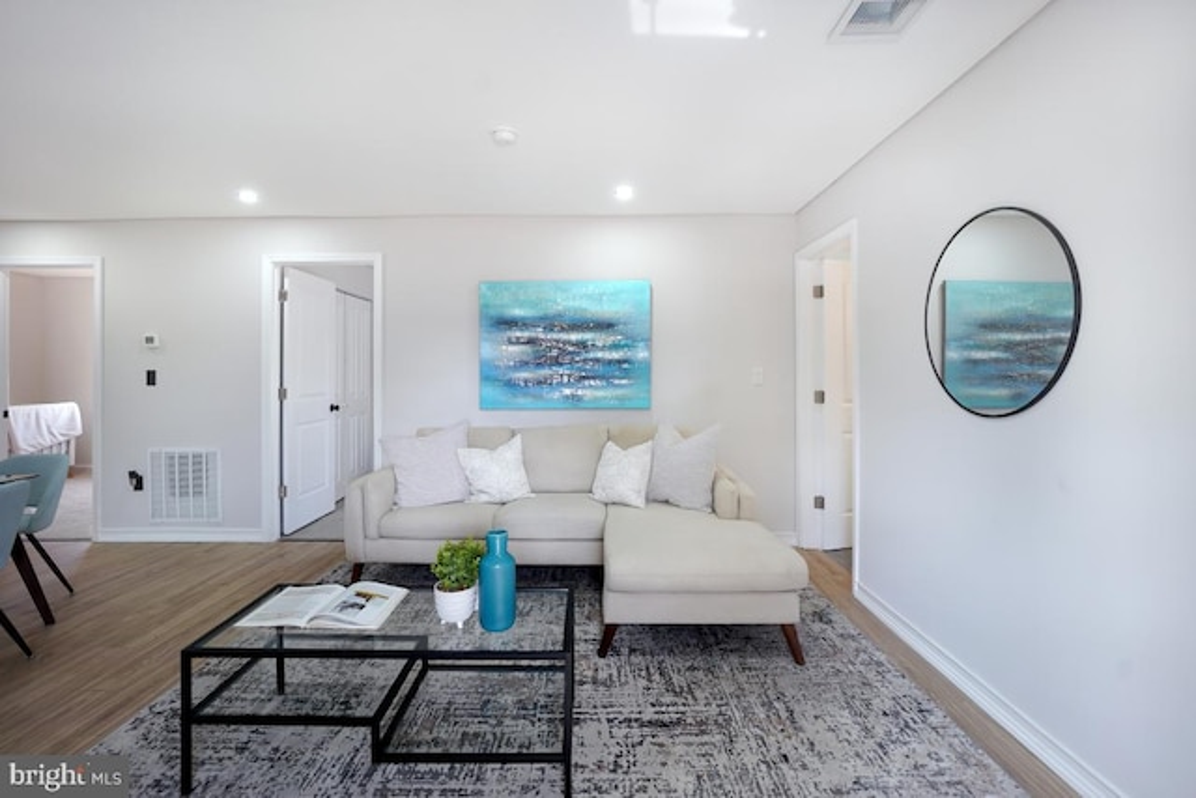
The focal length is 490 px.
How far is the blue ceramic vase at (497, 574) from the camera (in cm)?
160.4
